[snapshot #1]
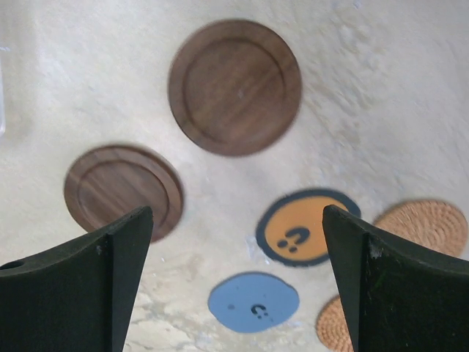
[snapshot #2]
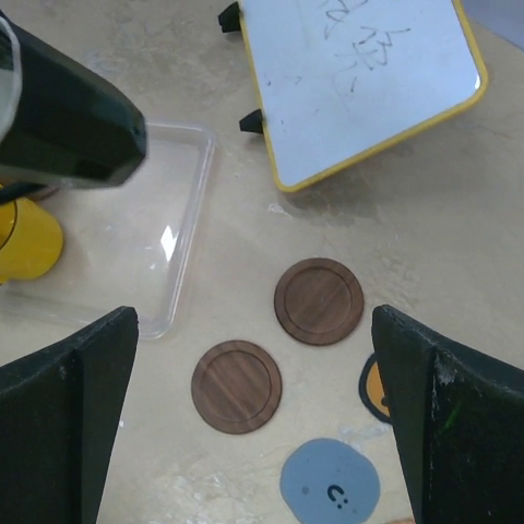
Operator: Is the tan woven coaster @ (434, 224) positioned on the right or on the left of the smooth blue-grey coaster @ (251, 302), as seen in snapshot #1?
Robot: Right
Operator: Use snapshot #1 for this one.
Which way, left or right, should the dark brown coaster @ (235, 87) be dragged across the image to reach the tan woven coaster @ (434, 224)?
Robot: Right
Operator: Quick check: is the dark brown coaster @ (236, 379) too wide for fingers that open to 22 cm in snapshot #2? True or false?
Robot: False
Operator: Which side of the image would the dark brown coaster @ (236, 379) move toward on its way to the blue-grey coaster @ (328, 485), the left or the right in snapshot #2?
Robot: Right
